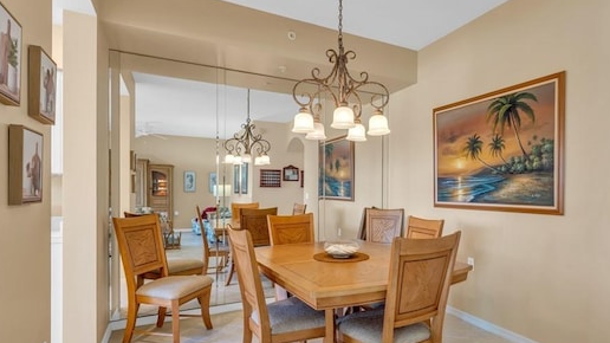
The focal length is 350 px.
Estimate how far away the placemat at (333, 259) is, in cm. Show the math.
Opposite edges: (313, 257), (369, 257)
Physical size ≈ 38.4 cm
Size in the image = 369 − 313 = 56 px
Depth = focal length × physical size / size in the image = 350 × 38.4 / 56 = 240.0 cm
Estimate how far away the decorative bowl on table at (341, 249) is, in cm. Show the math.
Opposite edges: (324, 250), (359, 250)
Physical size ≈ 24.2 cm
Size in the image = 359 − 324 = 35 px
Depth = focal length × physical size / size in the image = 350 × 24.2 / 35 = 242.0 cm
